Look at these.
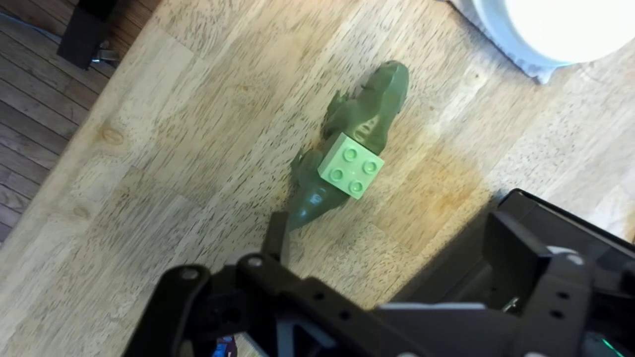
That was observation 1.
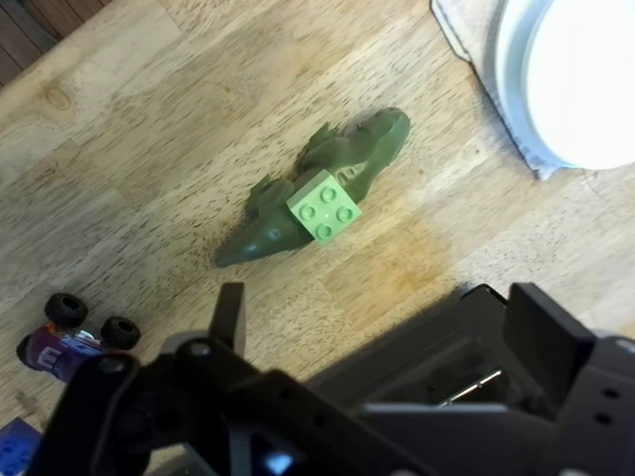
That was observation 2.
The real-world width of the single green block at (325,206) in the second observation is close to 1.3 inches.
